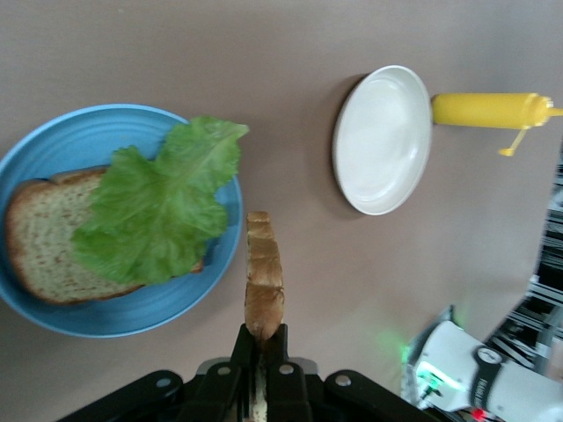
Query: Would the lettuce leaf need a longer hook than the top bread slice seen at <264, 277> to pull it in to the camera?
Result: Yes
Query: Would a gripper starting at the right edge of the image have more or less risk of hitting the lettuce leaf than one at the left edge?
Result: Less
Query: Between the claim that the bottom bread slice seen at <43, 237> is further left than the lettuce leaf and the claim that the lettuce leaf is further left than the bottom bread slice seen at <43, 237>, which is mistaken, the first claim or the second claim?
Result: The second claim
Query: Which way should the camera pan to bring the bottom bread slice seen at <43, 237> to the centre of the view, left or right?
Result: Left
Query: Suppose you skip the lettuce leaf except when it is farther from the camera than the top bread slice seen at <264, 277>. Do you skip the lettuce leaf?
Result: No
